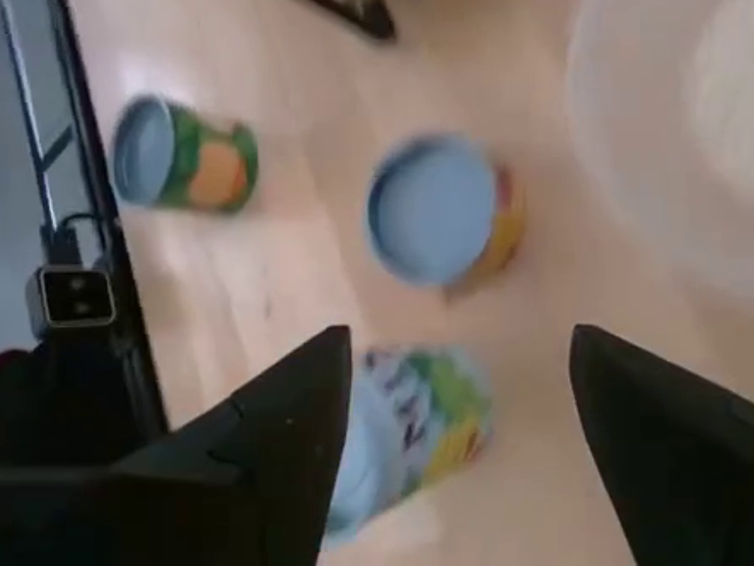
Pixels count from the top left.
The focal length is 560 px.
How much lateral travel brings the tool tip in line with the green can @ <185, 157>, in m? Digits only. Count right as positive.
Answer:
-0.135
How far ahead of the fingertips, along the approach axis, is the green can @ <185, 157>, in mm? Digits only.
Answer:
199
